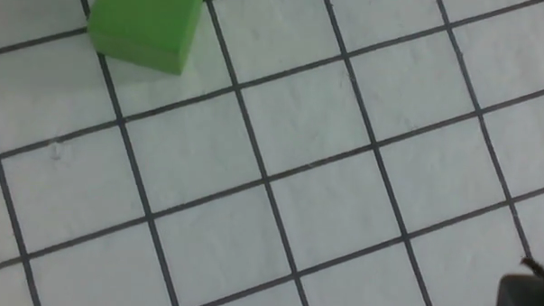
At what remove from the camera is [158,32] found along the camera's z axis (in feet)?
1.01

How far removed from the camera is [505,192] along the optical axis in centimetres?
34.9

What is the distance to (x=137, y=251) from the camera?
1.073 ft

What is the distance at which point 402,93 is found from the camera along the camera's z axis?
351mm

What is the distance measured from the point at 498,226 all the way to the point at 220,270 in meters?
0.12

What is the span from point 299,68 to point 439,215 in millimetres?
87

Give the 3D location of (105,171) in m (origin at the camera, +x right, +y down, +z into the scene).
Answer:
(-0.067, 0.008, 0.331)

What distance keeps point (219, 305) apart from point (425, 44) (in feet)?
0.47

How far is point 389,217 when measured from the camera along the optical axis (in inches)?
13.42

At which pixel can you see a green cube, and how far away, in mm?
(146, 6), 307 mm

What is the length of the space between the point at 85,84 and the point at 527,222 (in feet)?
0.64

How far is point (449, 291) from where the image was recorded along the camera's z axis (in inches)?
13.32

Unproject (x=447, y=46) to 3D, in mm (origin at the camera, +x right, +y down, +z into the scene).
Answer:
(78, -47, 357)

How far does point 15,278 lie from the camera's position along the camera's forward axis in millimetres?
320

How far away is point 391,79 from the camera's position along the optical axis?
1.152 feet
